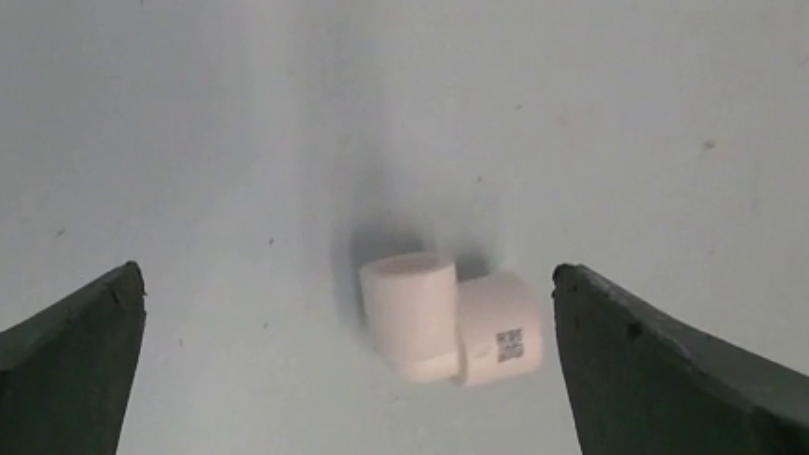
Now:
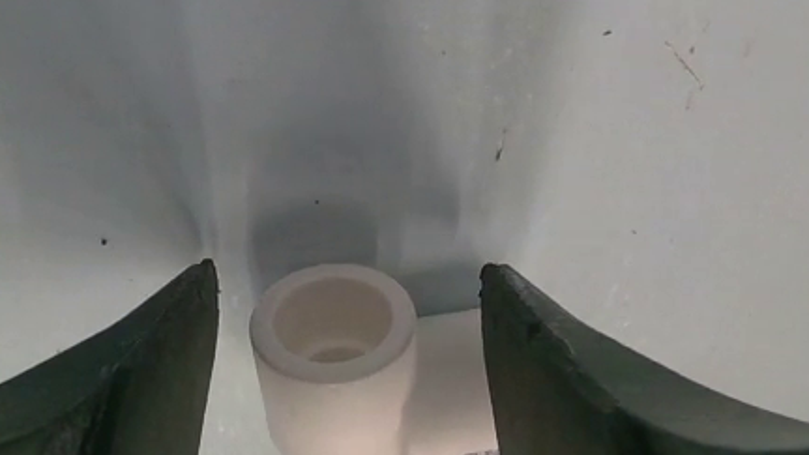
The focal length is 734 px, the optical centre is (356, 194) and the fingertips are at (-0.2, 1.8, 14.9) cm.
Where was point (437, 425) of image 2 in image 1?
[477, 316]
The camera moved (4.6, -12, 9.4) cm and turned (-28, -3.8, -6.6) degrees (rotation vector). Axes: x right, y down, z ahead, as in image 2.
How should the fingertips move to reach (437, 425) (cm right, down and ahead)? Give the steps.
In image 1: (477, 316)
Lens distortion: small
Corrected for the turn = (477, 316) rotated by (28, 3.8, 6.6) degrees = (540, -35)
Shift in y = -35 − 425 = -460 px
Pixels from centre = -35 − 194 = -229 px
Depth = (focal length × move down − pixels from centre × move ahead) ÷ shift = (734 × (-12) − (-229) × 9.4) ÷ (-460) = (-8808 − (-2152.6)) ÷ (-460) = -6655.4 ÷ (-460) = 14.5 cm
Right of the camera = (x − centre x) × depth ÷ focal length = (437 − 356) × 14.5 ÷ 734 = 1.6 cm
Down from the camera = (y − centre y) × depth ÷ focal length = (425 − 194) × 14.5 ÷ 734 = 4.6 cm
From the fingertips = (right, down, depth) − fingertips = (1.6, 4.6, 14.5) − (-0.2, 1.8, 14.9) = (1.8, 2.8, -0.4) cm
Is that point where the fingertips would close? maybe
